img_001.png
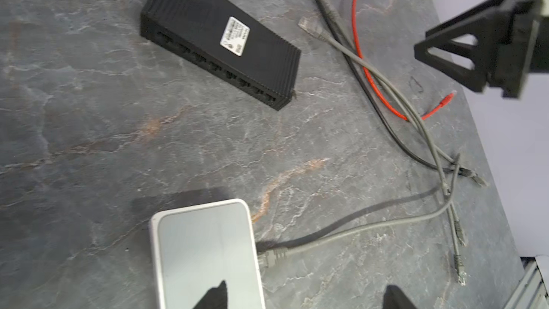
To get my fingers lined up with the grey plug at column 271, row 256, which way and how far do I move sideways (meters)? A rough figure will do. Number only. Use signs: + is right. -0.02
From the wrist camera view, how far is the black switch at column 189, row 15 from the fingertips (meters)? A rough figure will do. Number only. 0.23
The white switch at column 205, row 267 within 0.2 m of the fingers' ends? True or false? true
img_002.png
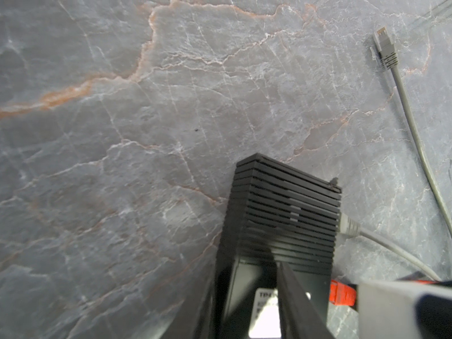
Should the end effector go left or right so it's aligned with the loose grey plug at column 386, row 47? right
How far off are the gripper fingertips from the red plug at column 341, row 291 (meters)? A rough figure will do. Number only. 0.09
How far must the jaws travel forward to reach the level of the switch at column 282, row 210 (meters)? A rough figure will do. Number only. 0.02
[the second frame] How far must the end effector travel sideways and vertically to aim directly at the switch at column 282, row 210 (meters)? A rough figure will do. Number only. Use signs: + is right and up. 0.02, 0.02
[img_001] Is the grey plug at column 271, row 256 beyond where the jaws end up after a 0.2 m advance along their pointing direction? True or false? false
